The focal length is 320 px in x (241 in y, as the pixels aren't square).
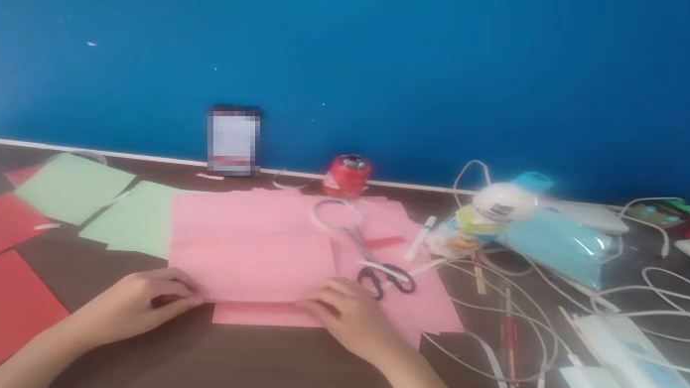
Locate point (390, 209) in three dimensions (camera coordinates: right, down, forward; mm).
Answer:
(72, 33, 570)

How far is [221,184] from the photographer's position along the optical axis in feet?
1.669

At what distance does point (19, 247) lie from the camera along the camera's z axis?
32.4 cm

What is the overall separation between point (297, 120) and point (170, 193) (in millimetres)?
586

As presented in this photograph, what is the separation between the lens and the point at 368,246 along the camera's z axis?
0.481 metres

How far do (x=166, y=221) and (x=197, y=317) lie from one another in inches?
6.80

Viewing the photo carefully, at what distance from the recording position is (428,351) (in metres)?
0.402

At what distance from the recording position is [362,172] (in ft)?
1.711

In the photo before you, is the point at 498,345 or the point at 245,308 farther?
the point at 498,345

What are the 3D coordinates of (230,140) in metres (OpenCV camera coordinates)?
(-0.186, -0.116, 0.485)

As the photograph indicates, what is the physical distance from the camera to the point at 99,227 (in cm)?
37.7

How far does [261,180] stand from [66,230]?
305 millimetres

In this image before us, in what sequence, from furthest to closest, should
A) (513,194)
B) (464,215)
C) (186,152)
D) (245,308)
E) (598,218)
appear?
(598,218), (186,152), (464,215), (513,194), (245,308)

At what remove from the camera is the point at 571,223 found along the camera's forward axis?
63.7 centimetres

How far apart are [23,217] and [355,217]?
0.477 m

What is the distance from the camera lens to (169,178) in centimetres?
48.2

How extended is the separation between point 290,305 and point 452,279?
23.7 centimetres

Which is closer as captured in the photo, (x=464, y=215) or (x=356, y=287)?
(x=356, y=287)

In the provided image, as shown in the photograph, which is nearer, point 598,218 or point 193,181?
point 193,181

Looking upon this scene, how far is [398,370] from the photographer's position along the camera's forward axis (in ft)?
1.091

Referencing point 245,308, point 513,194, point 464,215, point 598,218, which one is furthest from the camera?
point 598,218

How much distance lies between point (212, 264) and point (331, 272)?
0.154m

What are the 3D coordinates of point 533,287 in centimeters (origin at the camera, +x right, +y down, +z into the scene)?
(25.2, 17.1, 51.9)
